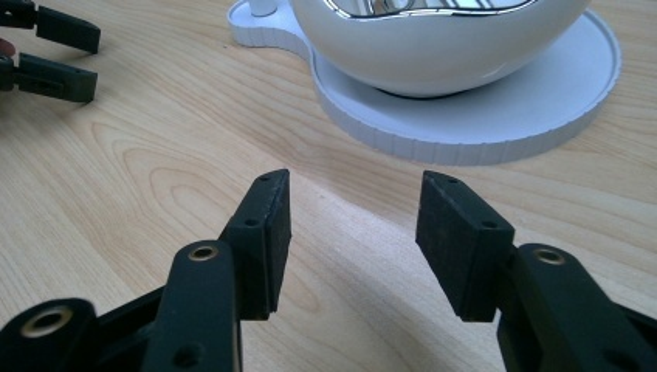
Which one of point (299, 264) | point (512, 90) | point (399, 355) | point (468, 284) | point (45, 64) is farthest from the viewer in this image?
point (45, 64)

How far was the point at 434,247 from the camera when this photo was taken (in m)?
0.09

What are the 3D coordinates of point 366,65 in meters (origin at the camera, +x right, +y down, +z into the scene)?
(0.016, -0.049, 0.139)

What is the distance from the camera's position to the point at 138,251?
159 millimetres

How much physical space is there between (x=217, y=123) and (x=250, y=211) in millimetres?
141

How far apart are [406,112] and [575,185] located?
82 mm

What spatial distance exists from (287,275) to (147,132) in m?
0.14

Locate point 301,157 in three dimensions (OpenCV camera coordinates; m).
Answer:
(-0.014, -0.015, 0.179)

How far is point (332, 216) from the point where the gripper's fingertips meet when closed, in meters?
0.04

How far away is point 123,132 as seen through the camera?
21.4cm

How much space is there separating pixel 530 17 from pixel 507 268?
0.299ft

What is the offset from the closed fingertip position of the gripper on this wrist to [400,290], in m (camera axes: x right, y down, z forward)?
(0.019, 0.034, 0.018)

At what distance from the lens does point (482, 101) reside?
6.56 inches

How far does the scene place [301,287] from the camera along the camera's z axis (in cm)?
13.7

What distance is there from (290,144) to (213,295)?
0.13 m

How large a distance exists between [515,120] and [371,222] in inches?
3.25

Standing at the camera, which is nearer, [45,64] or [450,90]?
[450,90]

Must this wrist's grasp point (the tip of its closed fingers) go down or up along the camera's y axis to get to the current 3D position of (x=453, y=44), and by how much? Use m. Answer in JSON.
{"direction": "up", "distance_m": 0.057}

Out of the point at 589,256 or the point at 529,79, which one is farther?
the point at 529,79

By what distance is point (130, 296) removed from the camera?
0.15 metres

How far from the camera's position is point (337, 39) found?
0.13m

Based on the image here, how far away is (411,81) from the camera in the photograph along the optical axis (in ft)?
0.46

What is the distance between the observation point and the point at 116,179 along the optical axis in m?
0.19

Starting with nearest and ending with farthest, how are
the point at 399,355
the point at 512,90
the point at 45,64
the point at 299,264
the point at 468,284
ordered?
the point at 468,284 → the point at 399,355 → the point at 299,264 → the point at 512,90 → the point at 45,64

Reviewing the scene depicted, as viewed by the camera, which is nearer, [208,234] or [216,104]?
[208,234]

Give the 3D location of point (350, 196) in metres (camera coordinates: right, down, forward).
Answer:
(0.011, 0.005, 0.160)

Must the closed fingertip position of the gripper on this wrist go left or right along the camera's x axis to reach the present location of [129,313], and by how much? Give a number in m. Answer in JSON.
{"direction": "left", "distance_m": 0.047}
